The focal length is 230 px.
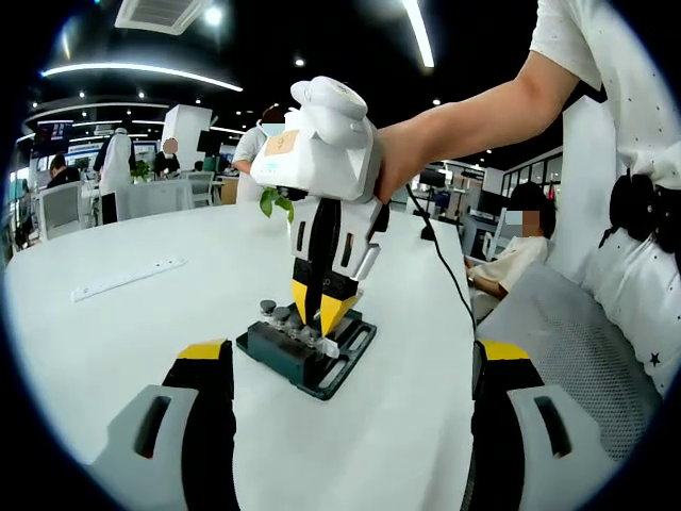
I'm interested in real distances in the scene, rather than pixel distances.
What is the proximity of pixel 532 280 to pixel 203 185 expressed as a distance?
11.372 ft

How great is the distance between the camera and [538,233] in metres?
0.79

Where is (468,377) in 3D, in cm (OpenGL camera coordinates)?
(15.9, -17.3, -23.7)

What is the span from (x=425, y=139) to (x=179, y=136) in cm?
643.1

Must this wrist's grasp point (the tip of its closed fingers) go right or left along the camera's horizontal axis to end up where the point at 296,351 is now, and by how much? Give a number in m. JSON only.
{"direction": "left", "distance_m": 0.057}

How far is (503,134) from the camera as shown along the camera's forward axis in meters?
0.16

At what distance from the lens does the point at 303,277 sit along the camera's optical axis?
0.679 ft

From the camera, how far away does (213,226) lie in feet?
2.36

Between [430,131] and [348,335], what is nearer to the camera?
[430,131]

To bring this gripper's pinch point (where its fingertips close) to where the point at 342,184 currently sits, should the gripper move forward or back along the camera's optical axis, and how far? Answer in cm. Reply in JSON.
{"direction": "forward", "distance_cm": 1.9}

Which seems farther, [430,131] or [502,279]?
[502,279]

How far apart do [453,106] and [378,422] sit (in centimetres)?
30.7

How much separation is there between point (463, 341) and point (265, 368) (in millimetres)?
300

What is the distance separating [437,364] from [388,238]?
2.161 ft

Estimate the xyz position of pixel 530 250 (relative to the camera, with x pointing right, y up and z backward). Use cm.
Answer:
(82.3, -0.8, -79.0)

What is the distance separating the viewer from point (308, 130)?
114mm

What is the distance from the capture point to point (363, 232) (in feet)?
0.56

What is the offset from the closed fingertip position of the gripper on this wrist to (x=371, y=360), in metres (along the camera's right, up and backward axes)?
(0.024, -0.085, -0.149)

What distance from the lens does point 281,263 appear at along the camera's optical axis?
0.52m

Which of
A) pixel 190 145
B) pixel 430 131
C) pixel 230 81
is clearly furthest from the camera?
pixel 190 145

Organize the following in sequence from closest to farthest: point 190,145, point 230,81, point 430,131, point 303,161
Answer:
point 303,161 < point 430,131 < point 230,81 < point 190,145

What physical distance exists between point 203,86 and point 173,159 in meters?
2.11

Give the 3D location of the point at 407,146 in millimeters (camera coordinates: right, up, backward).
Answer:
(45, 82, -164)

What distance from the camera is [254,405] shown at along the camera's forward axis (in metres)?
0.17

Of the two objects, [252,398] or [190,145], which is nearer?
[252,398]

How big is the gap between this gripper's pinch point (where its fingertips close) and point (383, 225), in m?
0.11

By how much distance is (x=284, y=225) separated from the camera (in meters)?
0.86
